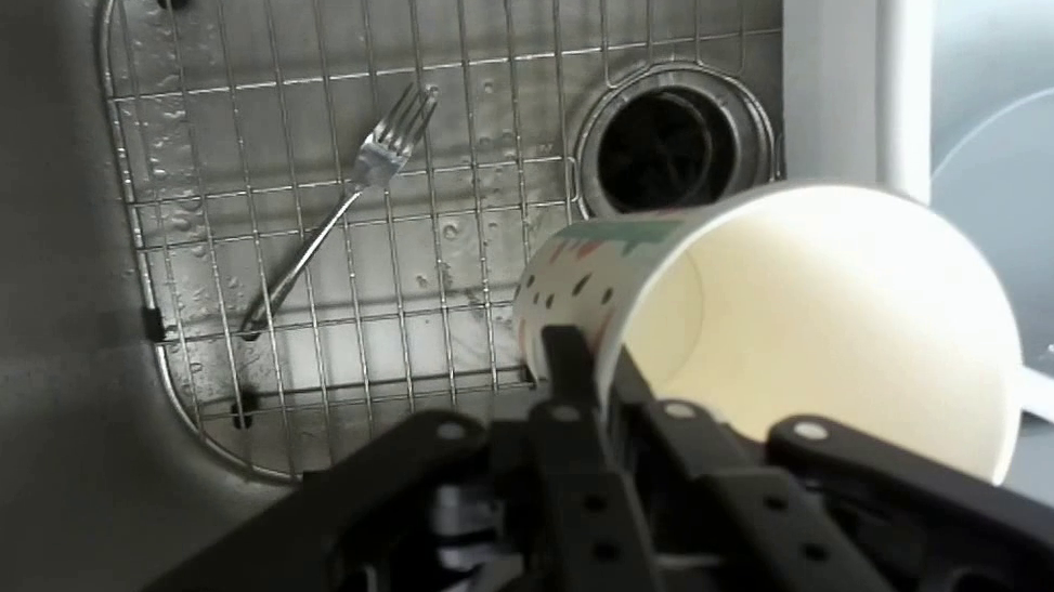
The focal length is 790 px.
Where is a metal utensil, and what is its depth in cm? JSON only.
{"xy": [384, 155], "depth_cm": 46.5}
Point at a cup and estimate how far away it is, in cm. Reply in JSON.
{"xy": [797, 299], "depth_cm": 20.7}
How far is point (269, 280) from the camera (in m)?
0.50
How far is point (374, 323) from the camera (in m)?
0.51
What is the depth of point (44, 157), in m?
0.41
